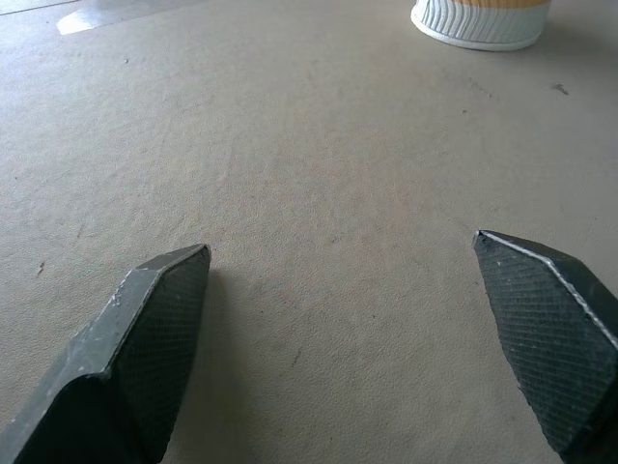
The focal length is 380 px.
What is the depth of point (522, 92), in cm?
17.2
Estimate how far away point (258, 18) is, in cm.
21.1
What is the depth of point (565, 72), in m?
0.185
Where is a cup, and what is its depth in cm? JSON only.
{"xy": [479, 20], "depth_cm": 18.7}
